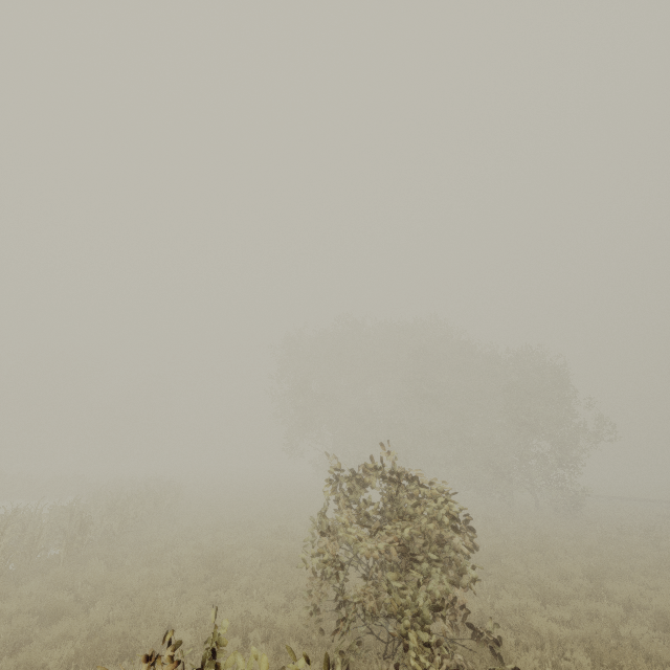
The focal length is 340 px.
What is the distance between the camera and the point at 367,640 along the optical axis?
6.91 metres

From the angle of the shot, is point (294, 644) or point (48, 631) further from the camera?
point (48, 631)

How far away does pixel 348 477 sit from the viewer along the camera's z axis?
6516 mm

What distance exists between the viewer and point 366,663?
20.0ft

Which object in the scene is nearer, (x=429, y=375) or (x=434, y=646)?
(x=434, y=646)

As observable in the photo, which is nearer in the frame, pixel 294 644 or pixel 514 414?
pixel 294 644

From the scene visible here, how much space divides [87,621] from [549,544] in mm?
15866

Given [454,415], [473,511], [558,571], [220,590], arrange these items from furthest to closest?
[454,415]
[473,511]
[558,571]
[220,590]

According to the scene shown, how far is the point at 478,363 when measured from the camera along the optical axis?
92.6ft

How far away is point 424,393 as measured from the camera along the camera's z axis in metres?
26.5

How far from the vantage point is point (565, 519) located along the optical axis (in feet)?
68.7

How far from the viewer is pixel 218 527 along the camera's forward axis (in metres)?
15.2

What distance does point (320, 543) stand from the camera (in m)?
5.40

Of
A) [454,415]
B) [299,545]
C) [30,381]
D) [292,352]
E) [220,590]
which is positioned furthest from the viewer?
[30,381]

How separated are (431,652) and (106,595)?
815 centimetres

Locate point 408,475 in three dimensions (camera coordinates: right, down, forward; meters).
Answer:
(1.41, 2.69, 6.41)

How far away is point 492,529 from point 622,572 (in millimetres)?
5487

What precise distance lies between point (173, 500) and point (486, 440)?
2325 centimetres

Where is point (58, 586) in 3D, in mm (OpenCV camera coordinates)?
(-7265, 6606, 8789)

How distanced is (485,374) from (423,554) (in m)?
25.9

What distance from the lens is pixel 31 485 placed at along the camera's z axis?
82.4ft
